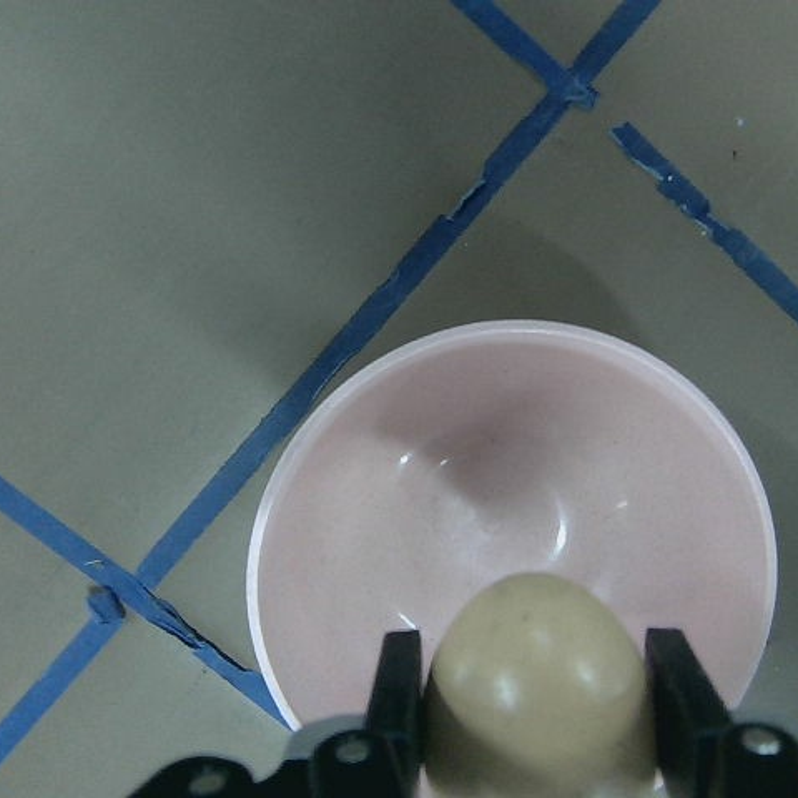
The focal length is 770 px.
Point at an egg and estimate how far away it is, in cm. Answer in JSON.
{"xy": [539, 707], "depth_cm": 13.4}
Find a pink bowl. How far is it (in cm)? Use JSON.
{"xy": [494, 449], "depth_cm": 27.1}
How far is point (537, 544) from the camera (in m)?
0.28
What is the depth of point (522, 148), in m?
0.27
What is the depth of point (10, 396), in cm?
26.3
